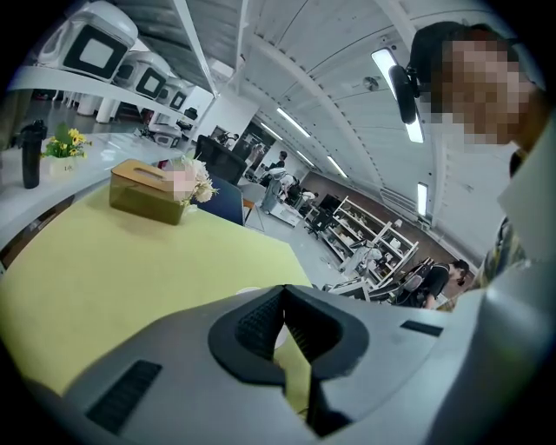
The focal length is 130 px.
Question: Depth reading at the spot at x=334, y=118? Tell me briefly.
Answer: Roughly 228 centimeters from the viewpoint.

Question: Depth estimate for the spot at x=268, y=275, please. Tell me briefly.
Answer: Roughly 41 centimeters.

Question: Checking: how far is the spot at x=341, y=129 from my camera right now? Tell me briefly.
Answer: Maybe 251 centimeters.

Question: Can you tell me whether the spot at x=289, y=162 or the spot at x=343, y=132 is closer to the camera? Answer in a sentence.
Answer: Pretty sure it's the spot at x=343, y=132.

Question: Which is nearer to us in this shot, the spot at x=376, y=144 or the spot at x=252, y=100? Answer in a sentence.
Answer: Pretty sure it's the spot at x=376, y=144.

